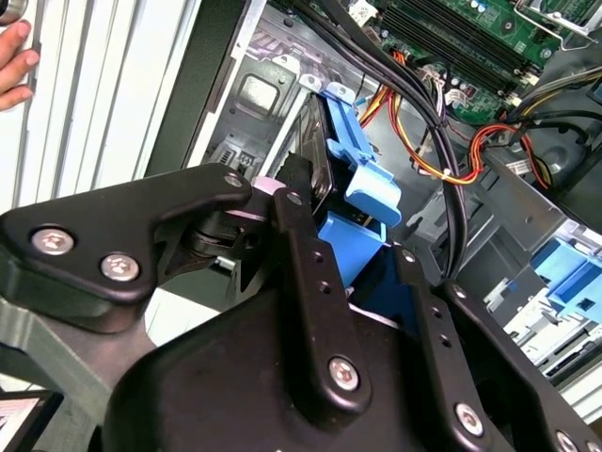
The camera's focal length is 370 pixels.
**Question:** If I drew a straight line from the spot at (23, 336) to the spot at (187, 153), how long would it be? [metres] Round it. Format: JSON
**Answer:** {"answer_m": 0.16}

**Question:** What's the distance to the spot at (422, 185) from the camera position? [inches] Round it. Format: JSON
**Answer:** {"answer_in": 16}

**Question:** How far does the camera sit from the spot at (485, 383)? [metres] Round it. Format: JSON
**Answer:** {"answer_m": 0.10}

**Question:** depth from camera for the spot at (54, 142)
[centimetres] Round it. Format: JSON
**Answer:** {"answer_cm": 40}

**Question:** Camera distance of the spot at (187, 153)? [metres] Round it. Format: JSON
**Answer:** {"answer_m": 0.22}

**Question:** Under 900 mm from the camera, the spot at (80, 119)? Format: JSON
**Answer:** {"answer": true}

